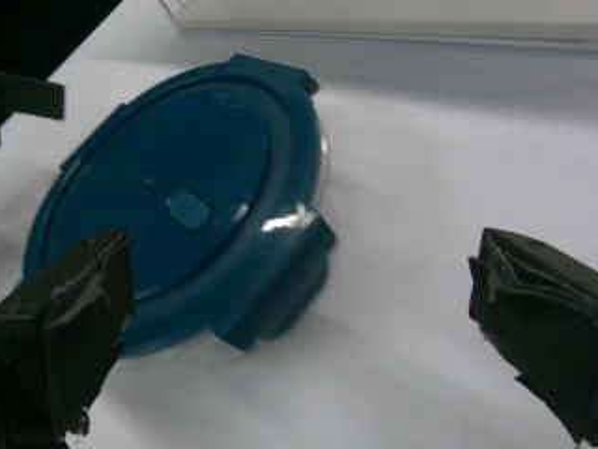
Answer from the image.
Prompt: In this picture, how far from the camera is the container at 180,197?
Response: 15.8 centimeters

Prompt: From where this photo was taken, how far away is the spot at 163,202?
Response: 16.1 centimeters

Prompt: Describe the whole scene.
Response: A round container with a dark blue lid sits on a white surface, with latch-like tabs around the lid's edge. Dark, worn-looking gripper fingers reach in from the left and right sides. A pale, straight-edged object runs along the top of the view.

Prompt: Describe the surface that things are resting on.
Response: It is a smooth, plain white surface.

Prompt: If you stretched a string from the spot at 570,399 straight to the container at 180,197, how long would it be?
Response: 13.3 centimeters

